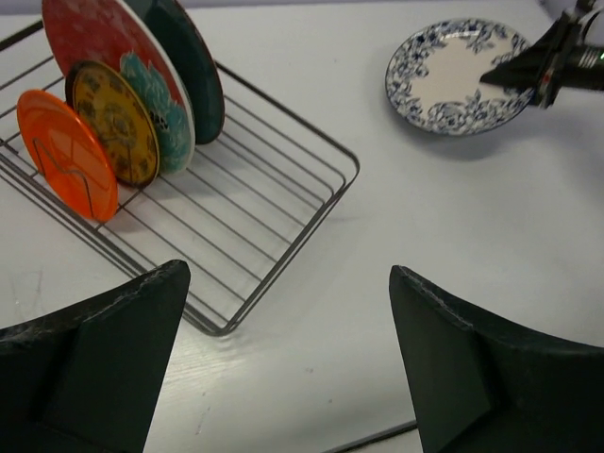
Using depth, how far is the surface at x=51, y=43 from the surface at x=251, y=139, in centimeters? 25.5 centimeters
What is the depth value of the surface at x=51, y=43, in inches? 16.1 inches
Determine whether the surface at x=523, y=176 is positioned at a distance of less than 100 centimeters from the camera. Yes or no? yes
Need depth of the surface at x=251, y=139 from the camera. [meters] 0.540 meters
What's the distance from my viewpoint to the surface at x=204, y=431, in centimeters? 38.3 centimeters
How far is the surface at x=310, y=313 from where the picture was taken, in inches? 17.8 inches
